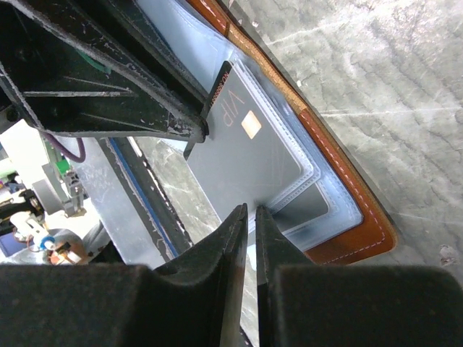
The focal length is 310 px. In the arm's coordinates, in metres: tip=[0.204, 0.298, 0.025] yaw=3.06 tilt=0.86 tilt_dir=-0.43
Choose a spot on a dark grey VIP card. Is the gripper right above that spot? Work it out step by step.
Dark grey VIP card: at (245, 168)
Spot straight below the gripper: (273, 197)
Error right in the picture ≈ -0.010 m
Error up in the picture ≈ 0.018 m
Picture right, in the arm's axes = (cos(yaw), sin(yaw)) = (cos(3.06), sin(3.06)) = (-0.997, 0.082)
Picture up, in the arm's axes = (-sin(yaw), cos(yaw)) = (-0.082, -0.997)
Move = error right × picture right + error up × picture up = -0.010 × (-0.997, 0.082) + 0.018 × (-0.082, -0.997) = (0.008, -0.019) m
Goal = tip + move = (0.204, 0.298) + (0.008, -0.019) = (0.212, 0.279) m
Distance to move = √(0.008² + (-0.019)²) = 0.021 m
Lined up (within 0.02 m)? 0.021 ≥ 0.02, so no
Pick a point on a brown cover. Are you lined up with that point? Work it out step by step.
Brown cover: at (367, 240)
Spot straight below the gripper: (273, 197)
Error right in the picture ≈ 0.053 m
Error up in the picture ≈ 0.014 m, after correcting for the viewing angle (in raw pixels, the point is below the landing spot)
Picture right, in the arm's axes = (cos(yaw), sin(yaw)) = (cos(3.06), sin(3.06)) = (-0.997, 0.082)
Picture up, in the arm's axes = (-sin(yaw), cos(yaw)) = (-0.082, -0.997)
Move = error right × picture right + error up × picture up = 0.053 × (-0.997, 0.082) + 0.014 × (-0.082, -0.997) = (-0.054, -0.010) m
Goal = tip + move = (0.204, 0.298) + (-0.054, -0.010) = (0.150, 0.288) m
Distance to move = √((-0.054)² + (-0.010)²) = 0.055 m
Lined up (within 0.02 m)? 0.055 ≥ 0.02, so no
